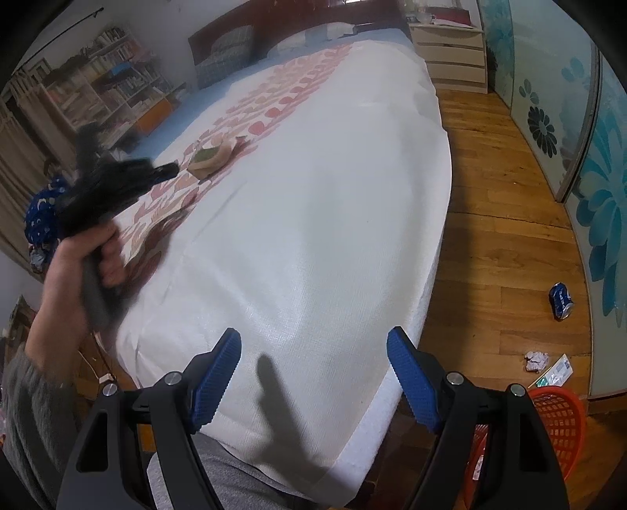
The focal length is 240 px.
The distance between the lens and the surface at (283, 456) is 4.5 inches.
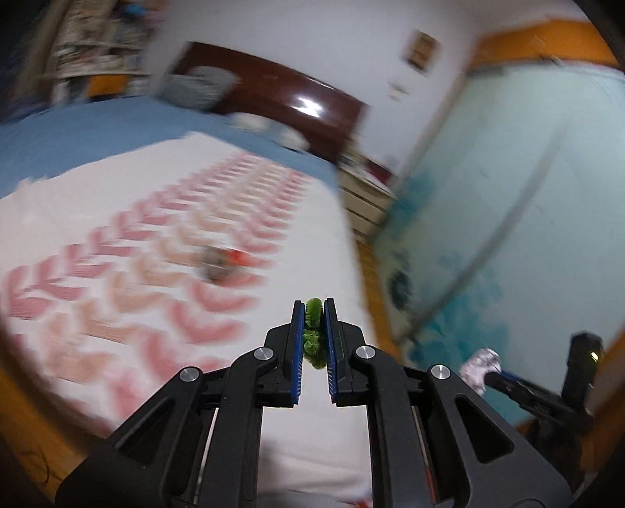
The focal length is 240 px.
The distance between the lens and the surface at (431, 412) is 2.1 inches.
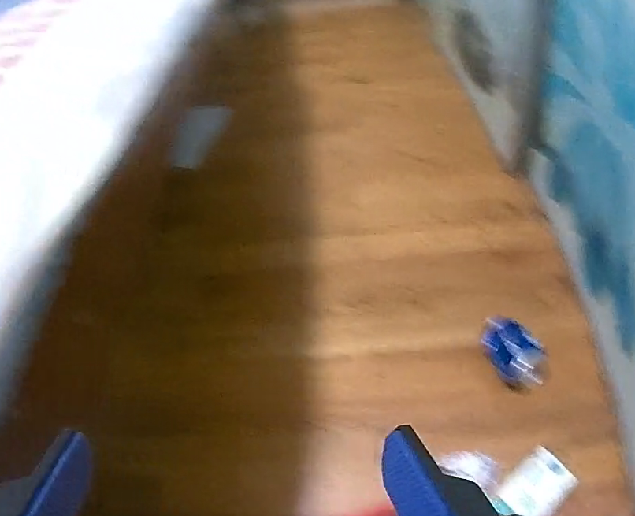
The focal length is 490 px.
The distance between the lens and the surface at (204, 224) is 39.4 inches.
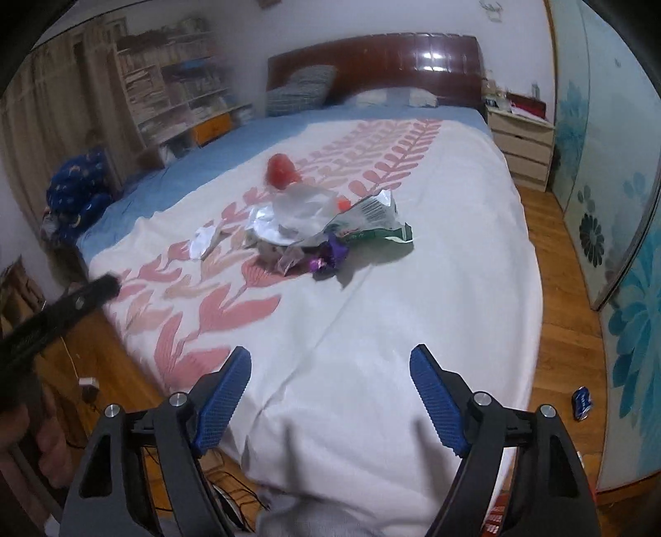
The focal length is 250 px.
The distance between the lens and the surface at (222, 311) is 10.1 inches.
